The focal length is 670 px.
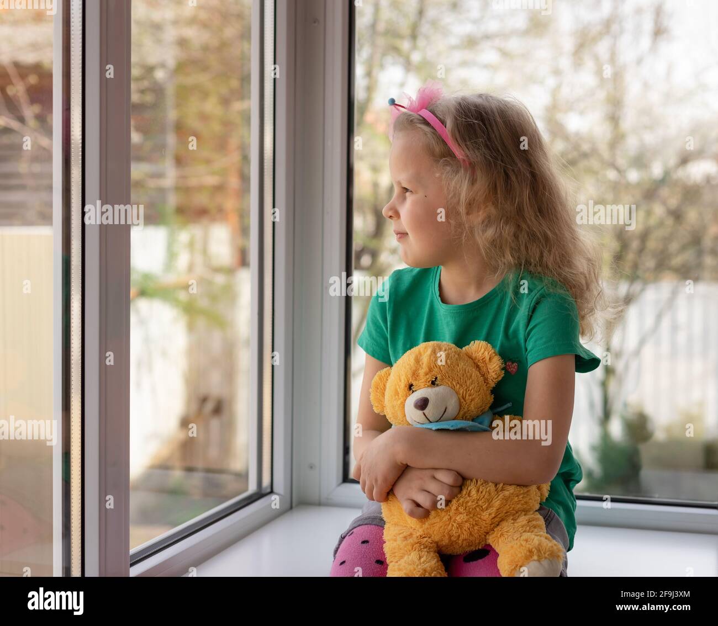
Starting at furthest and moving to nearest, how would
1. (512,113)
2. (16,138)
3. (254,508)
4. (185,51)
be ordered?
(185,51), (254,508), (512,113), (16,138)

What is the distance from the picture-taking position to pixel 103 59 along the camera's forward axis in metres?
0.89

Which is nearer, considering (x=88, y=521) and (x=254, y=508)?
(x=88, y=521)

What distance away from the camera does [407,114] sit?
1.05 m

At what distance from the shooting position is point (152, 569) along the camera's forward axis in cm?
105

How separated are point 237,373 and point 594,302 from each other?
1297mm

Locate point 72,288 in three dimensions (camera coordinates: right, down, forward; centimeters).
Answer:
(-38, -3, 90)

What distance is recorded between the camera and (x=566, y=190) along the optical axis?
3.59 feet

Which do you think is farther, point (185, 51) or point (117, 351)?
point (185, 51)

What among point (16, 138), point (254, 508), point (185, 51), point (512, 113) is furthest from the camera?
point (185, 51)

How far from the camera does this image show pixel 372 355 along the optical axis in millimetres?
1135

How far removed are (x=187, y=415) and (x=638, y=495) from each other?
145cm

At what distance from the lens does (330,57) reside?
56.6 inches

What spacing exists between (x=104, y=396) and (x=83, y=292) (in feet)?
0.46

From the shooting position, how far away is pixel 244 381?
1.86m

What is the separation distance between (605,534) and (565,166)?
0.74 meters

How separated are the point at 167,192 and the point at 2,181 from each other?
1.50 metres

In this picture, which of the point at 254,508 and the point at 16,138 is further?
the point at 254,508

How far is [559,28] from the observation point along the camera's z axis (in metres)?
1.41

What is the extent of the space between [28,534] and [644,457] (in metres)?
1.19

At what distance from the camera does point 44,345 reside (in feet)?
2.91

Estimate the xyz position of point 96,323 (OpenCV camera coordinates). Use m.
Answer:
(-0.35, 0.01, 0.90)

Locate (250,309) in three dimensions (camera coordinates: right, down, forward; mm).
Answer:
(-235, -7, 1461)
